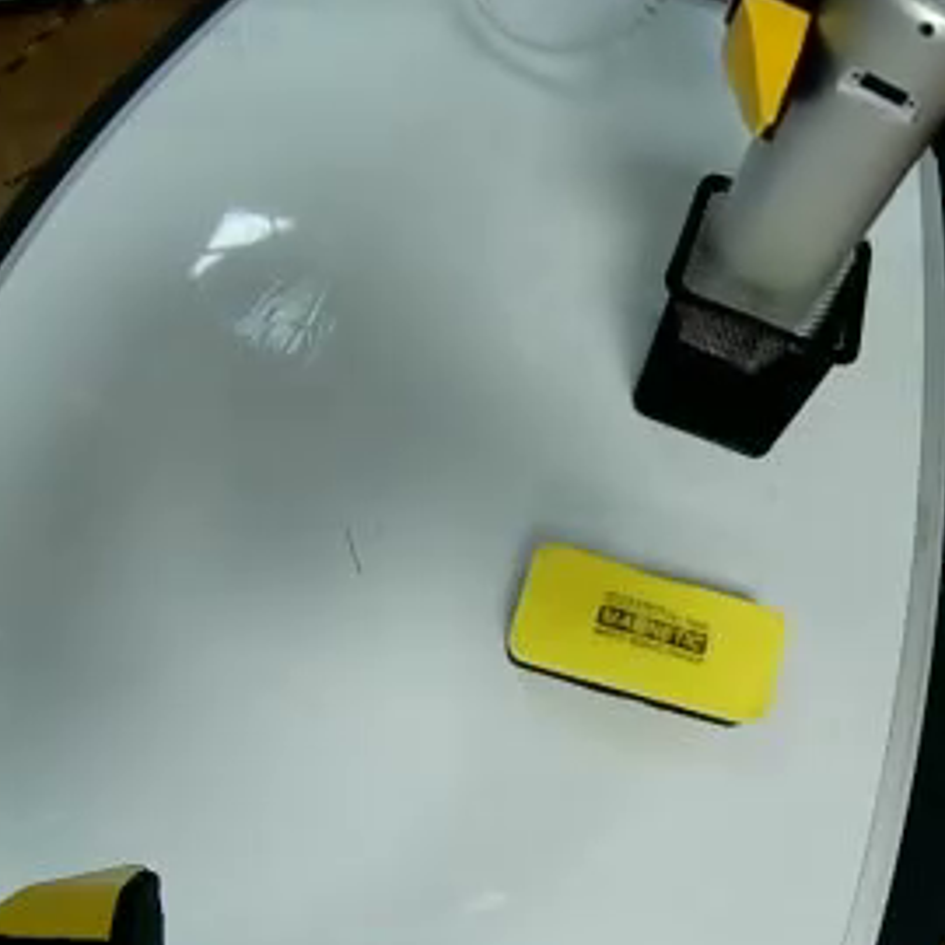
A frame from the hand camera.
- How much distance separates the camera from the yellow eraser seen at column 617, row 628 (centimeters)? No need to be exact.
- 29 centimeters.
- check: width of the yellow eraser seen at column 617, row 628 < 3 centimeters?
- No.
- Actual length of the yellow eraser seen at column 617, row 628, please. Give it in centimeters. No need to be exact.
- 11 centimeters.
